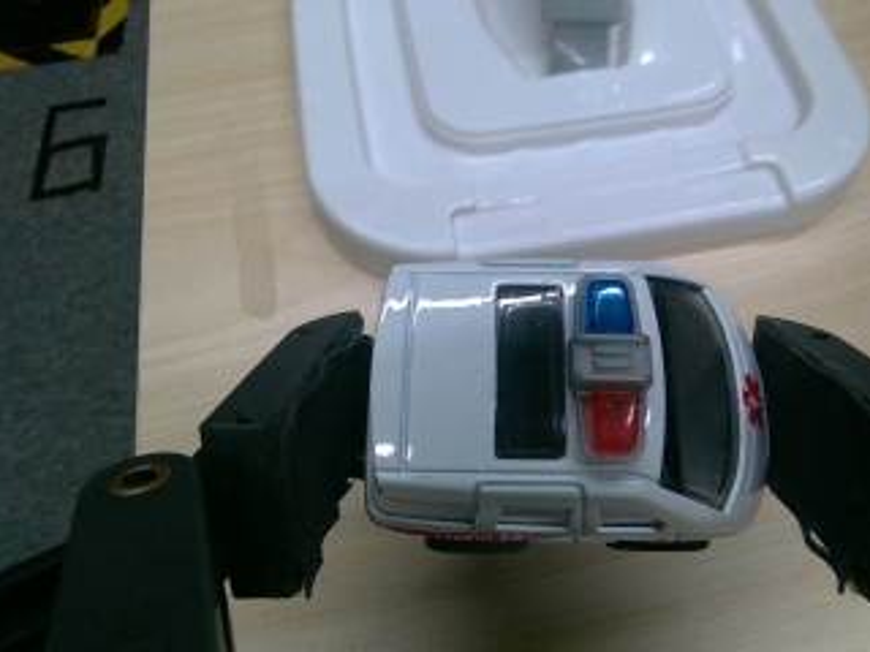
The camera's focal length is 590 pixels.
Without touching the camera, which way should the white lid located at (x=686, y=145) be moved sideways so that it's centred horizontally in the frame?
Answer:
left
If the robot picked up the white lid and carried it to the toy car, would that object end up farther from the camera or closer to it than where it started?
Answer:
closer
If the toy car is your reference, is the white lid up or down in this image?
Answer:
up
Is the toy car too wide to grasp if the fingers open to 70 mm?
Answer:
nope
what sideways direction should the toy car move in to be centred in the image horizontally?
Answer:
left
